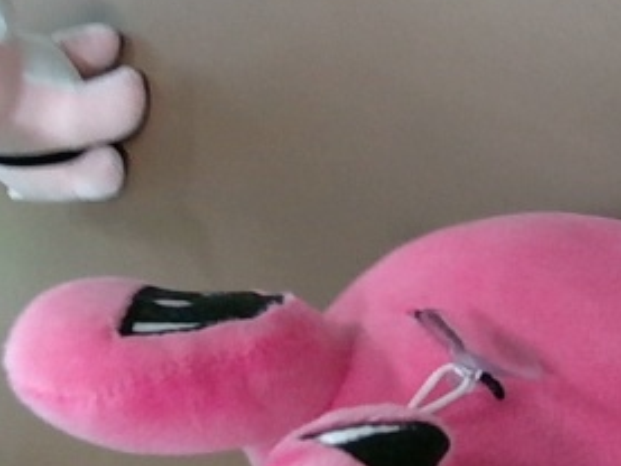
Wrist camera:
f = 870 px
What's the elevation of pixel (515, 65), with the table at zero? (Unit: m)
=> 0.000 metres
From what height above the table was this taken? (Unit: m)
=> 0.292 metres
